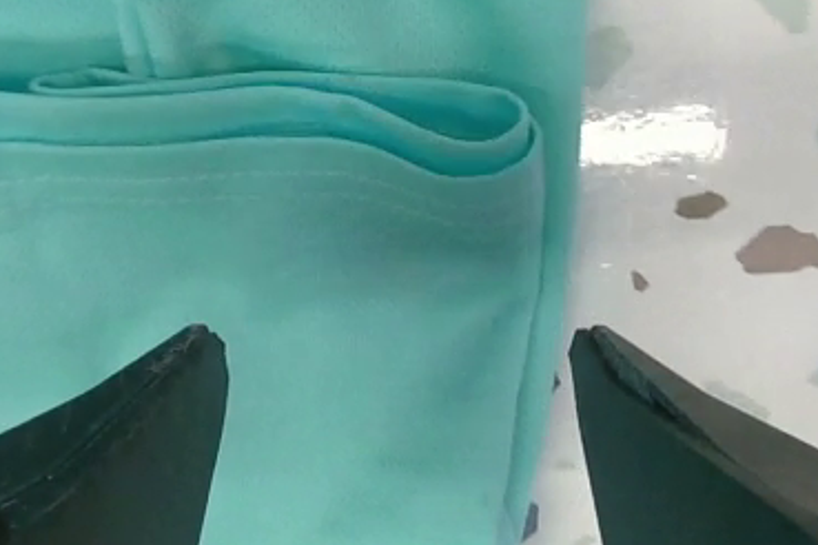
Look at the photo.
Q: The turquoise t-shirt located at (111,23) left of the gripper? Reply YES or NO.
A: YES
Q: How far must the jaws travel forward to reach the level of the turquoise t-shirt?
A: about 6.3 cm
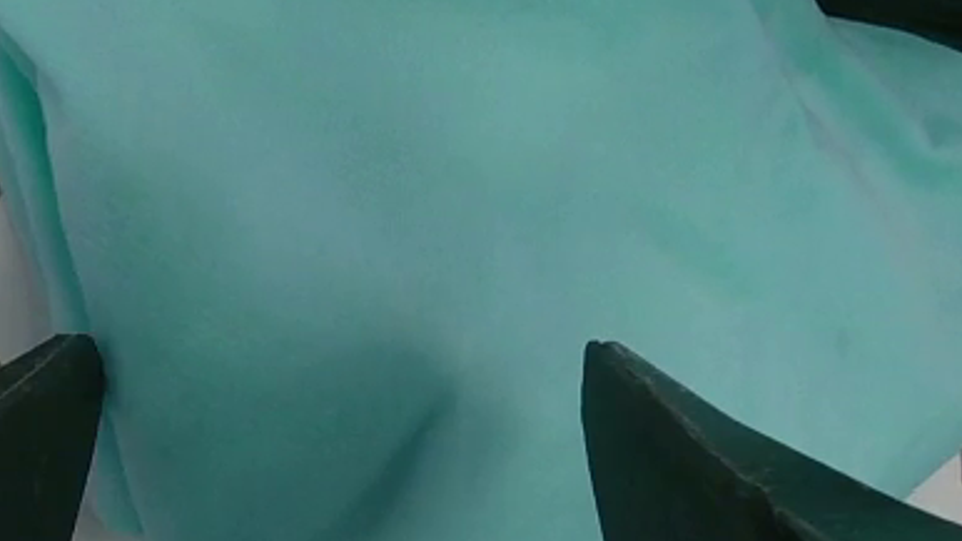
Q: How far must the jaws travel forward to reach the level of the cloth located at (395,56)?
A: about 5.7 cm
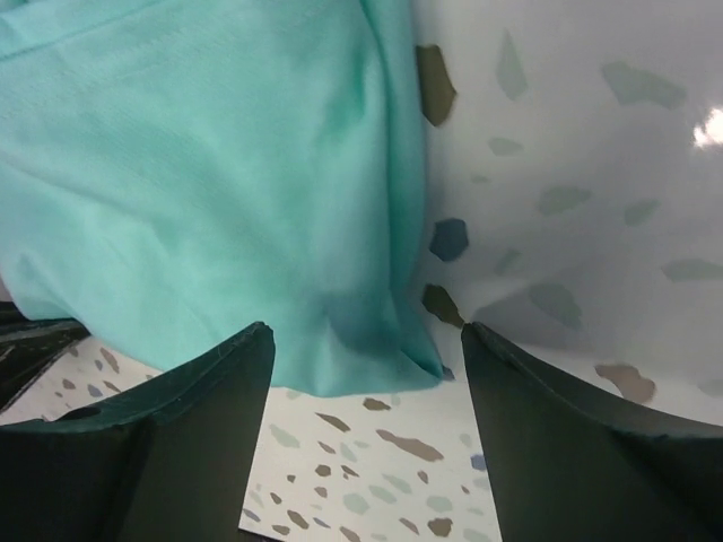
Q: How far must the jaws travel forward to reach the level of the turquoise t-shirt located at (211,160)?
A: about 4.0 cm
